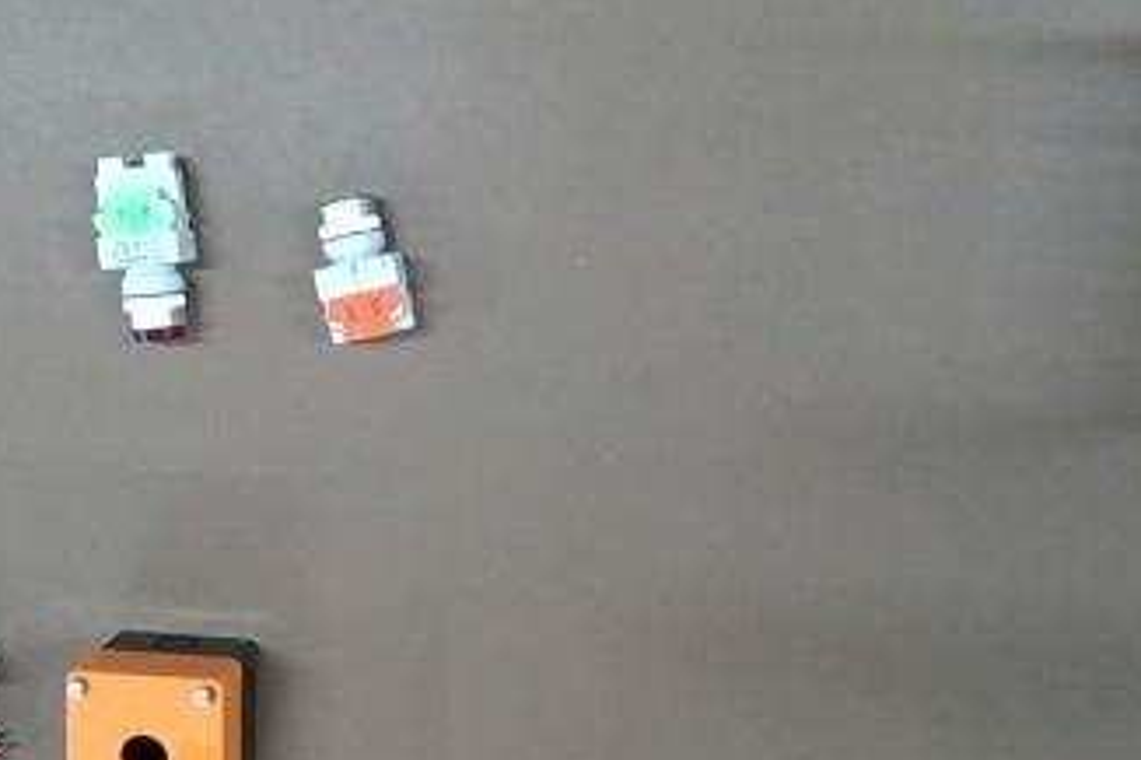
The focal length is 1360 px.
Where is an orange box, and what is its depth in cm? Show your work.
Position in the image: (159, 709)
Endpoints: (69, 734), (255, 740)
Size in pixels = √((255 - 69)² + (740 - 734)²) = 186 px
True size ≈ 8.4 cm
Depth = focal length × true size / size in pixels = 1360 × 8.4 / 186 = 61.4 cm
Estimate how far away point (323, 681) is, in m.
0.656
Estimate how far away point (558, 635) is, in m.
0.644
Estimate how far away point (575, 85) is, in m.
0.603
